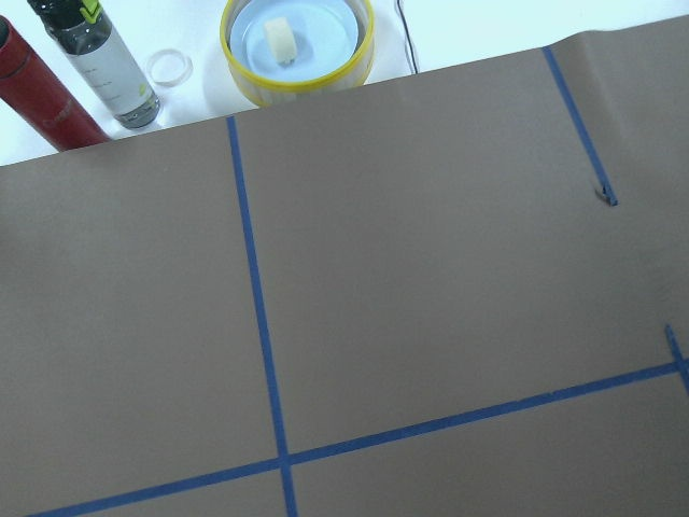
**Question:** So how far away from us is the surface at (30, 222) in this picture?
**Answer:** ~56.7 centimetres

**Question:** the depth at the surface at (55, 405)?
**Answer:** ~50.1 centimetres

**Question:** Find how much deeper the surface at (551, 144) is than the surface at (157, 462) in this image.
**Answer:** ~9.5 centimetres

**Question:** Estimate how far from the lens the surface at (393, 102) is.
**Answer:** ~60.0 centimetres

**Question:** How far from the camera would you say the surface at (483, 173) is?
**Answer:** ~56.7 centimetres

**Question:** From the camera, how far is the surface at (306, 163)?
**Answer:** ~57.9 centimetres

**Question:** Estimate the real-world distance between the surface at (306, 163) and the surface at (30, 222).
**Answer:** ~32.1 centimetres

